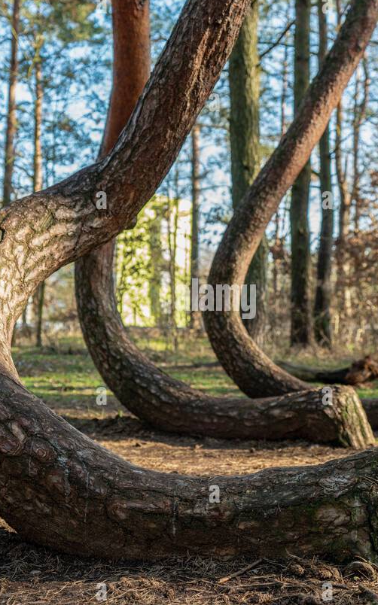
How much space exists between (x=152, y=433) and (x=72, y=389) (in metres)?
3.36

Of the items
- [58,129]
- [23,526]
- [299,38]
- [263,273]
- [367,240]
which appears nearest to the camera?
[23,526]

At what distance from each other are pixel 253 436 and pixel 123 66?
310cm

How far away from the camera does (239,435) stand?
641 cm

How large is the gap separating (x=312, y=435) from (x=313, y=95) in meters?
3.27

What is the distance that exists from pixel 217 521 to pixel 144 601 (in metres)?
0.46

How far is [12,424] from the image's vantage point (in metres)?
3.16

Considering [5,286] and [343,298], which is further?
[343,298]

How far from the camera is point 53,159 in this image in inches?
826

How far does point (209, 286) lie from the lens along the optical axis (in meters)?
7.35

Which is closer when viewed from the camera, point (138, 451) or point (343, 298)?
point (138, 451)

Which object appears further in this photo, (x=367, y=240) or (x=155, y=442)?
(x=367, y=240)

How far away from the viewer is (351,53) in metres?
7.29

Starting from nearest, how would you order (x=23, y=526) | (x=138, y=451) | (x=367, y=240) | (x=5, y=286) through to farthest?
(x=23, y=526) < (x=5, y=286) < (x=138, y=451) < (x=367, y=240)

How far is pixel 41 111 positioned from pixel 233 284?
14652 mm

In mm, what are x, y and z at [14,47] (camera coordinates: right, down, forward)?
(-3682, -5402, 16551)

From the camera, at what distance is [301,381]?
744 cm

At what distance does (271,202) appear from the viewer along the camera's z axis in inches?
291

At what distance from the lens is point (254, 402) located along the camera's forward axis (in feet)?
21.1

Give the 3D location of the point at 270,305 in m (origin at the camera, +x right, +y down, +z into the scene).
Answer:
(1.85, 0.06, 17.22)

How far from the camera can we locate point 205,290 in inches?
289

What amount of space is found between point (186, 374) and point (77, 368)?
2.16m

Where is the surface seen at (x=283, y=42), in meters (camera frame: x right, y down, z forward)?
(2.86, -7.83, 23.29)
